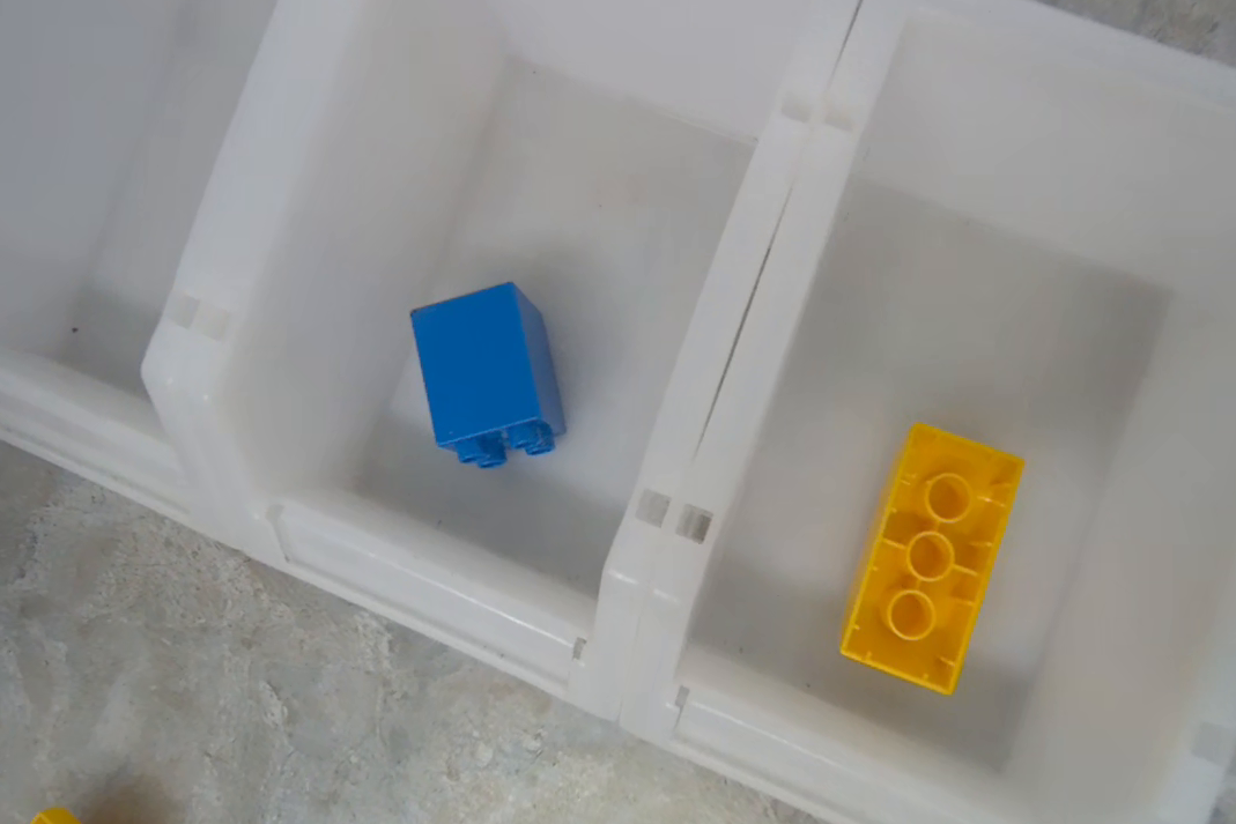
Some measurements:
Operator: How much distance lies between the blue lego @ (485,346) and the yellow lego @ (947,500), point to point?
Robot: 13.7 cm
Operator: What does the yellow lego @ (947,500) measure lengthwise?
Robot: 6.5 cm
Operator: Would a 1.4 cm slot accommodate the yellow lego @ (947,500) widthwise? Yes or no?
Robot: No
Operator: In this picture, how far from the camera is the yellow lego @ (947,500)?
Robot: 21.8 cm
